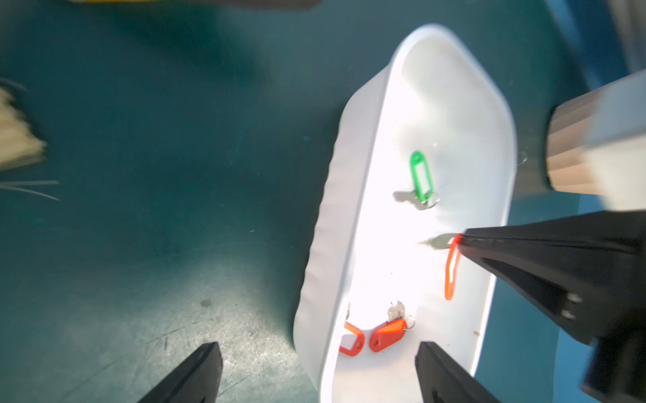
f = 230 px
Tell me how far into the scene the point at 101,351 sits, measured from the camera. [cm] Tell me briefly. The camera is 11.7 cm from the point at 101,351.
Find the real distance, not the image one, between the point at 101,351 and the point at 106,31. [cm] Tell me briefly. About 15.0 cm.
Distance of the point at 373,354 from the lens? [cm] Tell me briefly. I'd estimate 21.2 cm.
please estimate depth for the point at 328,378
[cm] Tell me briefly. Roughly 10.5 cm from the viewpoint.
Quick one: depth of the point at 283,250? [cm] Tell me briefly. About 16.3 cm.
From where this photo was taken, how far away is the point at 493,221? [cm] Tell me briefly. The camera is 18.7 cm from the point at 493,221.
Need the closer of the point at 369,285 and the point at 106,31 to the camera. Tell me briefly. Going with the point at 106,31.
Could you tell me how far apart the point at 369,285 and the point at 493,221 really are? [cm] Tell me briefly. Looks like 11.4 cm.
